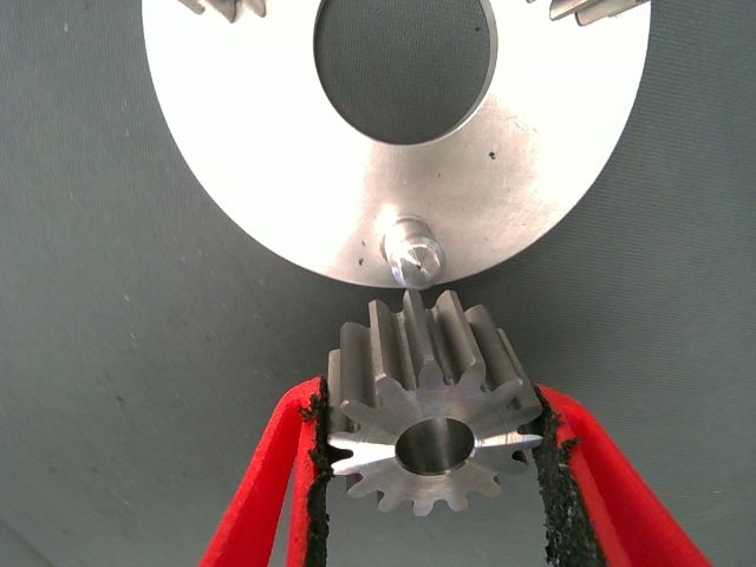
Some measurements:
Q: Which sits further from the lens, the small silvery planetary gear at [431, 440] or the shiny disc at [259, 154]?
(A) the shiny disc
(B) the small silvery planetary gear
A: (A)
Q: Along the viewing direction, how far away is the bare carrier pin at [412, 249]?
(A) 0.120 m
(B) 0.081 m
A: (A)
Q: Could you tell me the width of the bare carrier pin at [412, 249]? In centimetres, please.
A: 1.4 cm
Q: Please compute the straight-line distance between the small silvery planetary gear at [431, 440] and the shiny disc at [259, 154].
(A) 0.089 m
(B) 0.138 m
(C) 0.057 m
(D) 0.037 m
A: (A)
